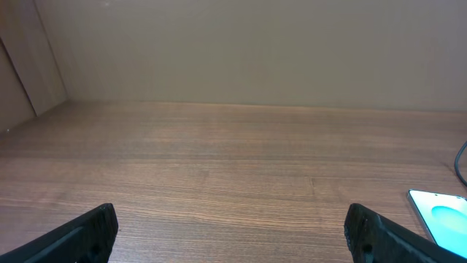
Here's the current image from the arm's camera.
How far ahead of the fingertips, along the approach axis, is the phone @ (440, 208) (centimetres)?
16.3 cm.
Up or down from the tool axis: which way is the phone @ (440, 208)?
Down.
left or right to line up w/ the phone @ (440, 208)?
Right.
